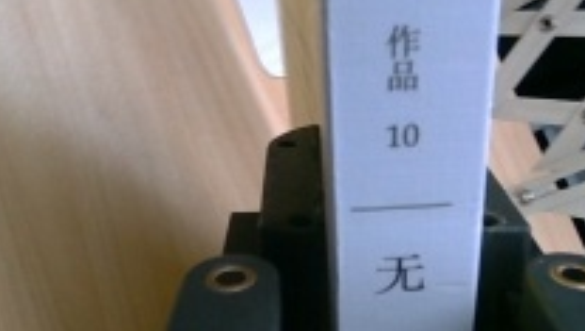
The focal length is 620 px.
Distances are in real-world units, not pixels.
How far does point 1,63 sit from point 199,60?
8.5cm

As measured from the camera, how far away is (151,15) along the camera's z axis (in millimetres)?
244

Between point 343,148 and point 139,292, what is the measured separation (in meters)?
0.150

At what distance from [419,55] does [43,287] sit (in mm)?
149

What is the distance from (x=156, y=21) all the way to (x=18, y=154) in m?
0.087

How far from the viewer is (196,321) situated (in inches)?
2.60

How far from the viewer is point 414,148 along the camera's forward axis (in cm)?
6.2

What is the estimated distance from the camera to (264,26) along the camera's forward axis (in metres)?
0.295

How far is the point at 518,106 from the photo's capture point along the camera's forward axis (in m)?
0.354

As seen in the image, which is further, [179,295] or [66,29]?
[66,29]

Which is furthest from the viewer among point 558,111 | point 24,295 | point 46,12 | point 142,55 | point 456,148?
point 558,111

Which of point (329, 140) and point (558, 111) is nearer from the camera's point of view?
point (329, 140)

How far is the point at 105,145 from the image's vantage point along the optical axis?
206 millimetres

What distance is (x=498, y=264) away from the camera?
7.6cm

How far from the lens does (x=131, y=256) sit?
0.653 feet

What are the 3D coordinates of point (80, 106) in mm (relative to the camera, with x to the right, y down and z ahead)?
(-70, -20, 205)

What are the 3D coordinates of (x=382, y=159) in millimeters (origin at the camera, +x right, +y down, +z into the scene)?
(9, -1, 63)

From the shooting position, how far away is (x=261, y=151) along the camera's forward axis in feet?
0.868

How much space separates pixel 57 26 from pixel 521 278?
18.2 cm

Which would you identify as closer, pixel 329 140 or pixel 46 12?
pixel 329 140

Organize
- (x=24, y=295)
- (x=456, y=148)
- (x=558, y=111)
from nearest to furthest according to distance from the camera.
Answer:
(x=456, y=148)
(x=24, y=295)
(x=558, y=111)

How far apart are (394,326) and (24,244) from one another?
13.5 cm

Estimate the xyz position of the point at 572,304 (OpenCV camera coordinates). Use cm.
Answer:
(3.0, 1.5, 6.6)
